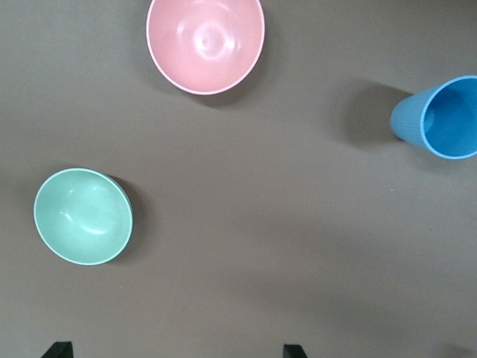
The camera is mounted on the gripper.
[request] Which way is the green bowl at (83, 209) from the gripper, left or right? Reply in plain English.
[reply] Left, no doubt.
[request] How far past the fingertips, in the pointing direction, is the green bowl at (83, 209)? Reply in plain English.
[reply] 36.8 centimetres more.
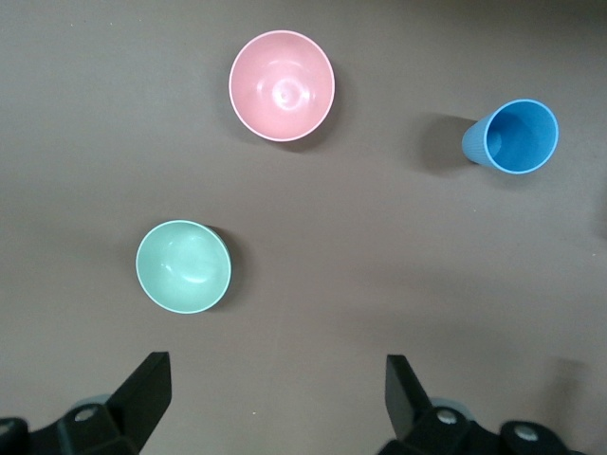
[request] Which way is the green bowl at (182, 263) from the gripper, left or right? Reply in plain English.
[reply] Left, no doubt.
[request] How far past the fingertips, in the pointing direction, is the green bowl at (182, 263)? Reply in plain English.
[reply] 39.7 centimetres more.
